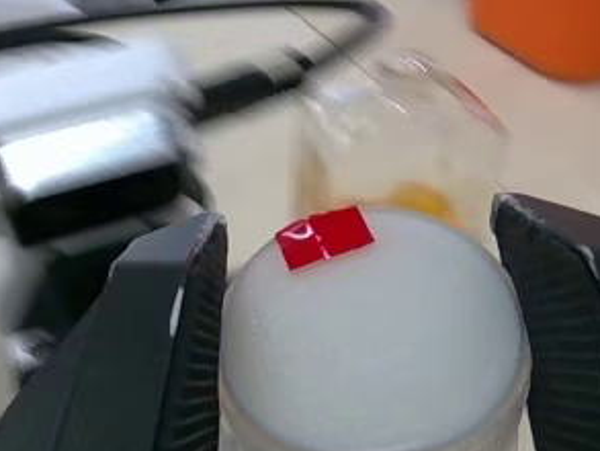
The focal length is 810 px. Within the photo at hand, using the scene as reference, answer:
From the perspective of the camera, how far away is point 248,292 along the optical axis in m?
0.098

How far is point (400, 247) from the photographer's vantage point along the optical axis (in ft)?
0.326

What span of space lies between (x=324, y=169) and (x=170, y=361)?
1.043 feet

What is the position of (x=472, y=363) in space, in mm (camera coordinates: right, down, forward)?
(18, 15, 87)

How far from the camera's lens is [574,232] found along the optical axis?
0.084 metres

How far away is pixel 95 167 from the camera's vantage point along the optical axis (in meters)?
0.180

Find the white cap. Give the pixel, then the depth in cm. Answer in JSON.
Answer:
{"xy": [371, 370], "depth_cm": 8.8}

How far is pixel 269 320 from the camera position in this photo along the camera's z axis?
9.4 cm

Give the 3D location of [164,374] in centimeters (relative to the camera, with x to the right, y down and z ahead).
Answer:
(-1.1, 1.2, 6.6)

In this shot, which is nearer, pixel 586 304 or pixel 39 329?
pixel 586 304

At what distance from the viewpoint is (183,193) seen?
0.194m

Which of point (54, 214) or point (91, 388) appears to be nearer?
point (91, 388)

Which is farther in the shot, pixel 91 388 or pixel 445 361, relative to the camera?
pixel 445 361

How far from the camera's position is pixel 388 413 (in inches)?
3.33

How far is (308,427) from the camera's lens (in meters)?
0.085

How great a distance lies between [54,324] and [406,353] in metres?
0.117

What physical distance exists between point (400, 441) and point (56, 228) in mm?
123

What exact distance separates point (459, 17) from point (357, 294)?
2.263ft
